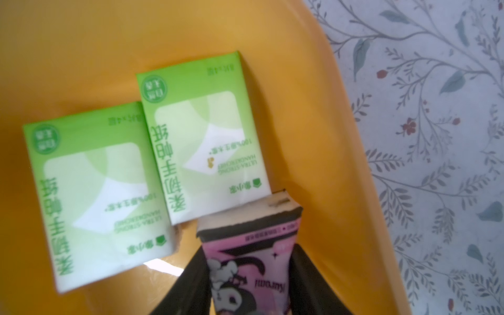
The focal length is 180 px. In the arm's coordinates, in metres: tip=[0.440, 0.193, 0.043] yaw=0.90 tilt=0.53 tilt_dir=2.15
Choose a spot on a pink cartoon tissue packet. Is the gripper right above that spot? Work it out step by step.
Pink cartoon tissue packet: at (245, 272)
Going straight down, the gripper lands at: (250, 255)
Error right in the picture ~ -0.006 m
Error up in the picture ~ 0.004 m
Picture right, in the arm's axes = (cos(yaw), sin(yaw)) = (cos(0.90), sin(0.90)) = (0.622, 0.783)
Picture up, in the arm's axes = (-sin(yaw), cos(yaw)) = (-0.783, 0.622)
Move = error right * picture right + error up * picture up = -0.006 * (0.622, 0.783) + 0.004 * (-0.783, 0.622) = (-0.007, -0.002) m
Goal = tip + move = (0.440, 0.193) + (-0.007, -0.002) = (0.433, 0.191) m
Length of the move = sqrt((-0.007)**2 + (-0.002)**2) = 0.007 m
Lined up (within 0.02 m)? 0.007 < 0.02, so yes
